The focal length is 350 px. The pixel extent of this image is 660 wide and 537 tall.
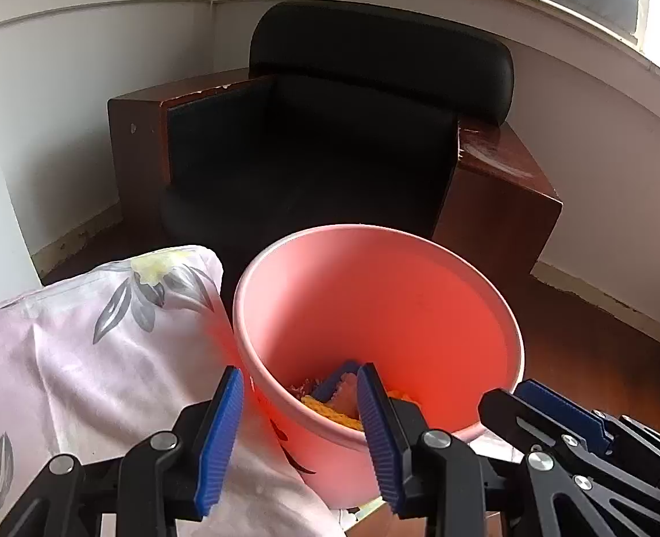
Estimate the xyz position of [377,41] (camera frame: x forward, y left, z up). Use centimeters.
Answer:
(86.8, -14.8, 65.7)

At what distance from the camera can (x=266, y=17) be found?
0.92 m

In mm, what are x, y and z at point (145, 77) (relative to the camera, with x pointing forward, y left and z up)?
(1016, 647, 700)

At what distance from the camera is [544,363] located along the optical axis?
3.034 ft

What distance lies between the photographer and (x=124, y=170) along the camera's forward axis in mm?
703

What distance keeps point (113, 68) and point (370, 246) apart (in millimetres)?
1117

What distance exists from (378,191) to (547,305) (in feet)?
2.77

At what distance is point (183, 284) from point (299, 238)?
4.21 inches

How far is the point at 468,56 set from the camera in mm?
808

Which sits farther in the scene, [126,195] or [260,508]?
[126,195]

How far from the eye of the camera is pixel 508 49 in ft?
2.72

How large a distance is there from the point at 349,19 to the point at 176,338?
103.3 cm

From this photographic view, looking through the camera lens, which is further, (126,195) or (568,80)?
(568,80)

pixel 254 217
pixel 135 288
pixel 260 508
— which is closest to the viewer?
pixel 260 508

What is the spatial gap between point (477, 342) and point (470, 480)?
10.05 inches

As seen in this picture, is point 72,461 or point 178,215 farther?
point 178,215

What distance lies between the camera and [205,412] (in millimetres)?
90

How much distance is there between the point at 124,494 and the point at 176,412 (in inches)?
5.85

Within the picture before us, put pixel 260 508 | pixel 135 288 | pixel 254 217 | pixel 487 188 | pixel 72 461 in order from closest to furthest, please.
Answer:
pixel 72 461 < pixel 260 508 < pixel 135 288 < pixel 487 188 < pixel 254 217

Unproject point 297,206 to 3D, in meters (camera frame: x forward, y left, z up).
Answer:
(0.685, 0.062, 0.121)

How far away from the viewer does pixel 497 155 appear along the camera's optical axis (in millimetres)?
561

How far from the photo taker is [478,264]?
54.0 centimetres

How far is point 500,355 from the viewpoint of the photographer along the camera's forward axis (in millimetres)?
256
